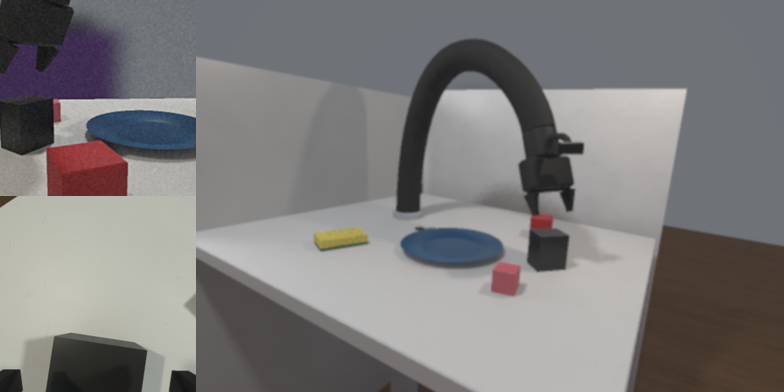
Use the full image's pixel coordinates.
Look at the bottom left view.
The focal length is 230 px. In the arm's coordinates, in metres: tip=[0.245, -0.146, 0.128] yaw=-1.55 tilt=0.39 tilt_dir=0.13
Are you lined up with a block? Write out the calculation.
Block: at (95, 377)
Where the gripper would land: (99, 365)
Gap right in the image ~ -0.002 m
Gap up in the image ~ -0.009 m
Image right, in the arm's axes = (cos(yaw), sin(yaw)) = (cos(-1.55), sin(-1.55)) = (0.021, -1.000)
Image up, in the arm's axes = (-sin(yaw), cos(yaw)) = (1.000, 0.021)
Move = gap right * image right + gap up * image up = -0.002 * (0.021, -1.000) + (-0.009) * (1.000, 0.021) = (-0.009, 0.002) m
Goal = tip + move = (0.245, -0.146) + (-0.009, 0.002) = (0.236, -0.144) m
Length of the move = sqrt((-0.009)**2 + 0.002**2) = 0.009 m
Lined up (within 0.02 m)? 0.009 < 0.02, so yes
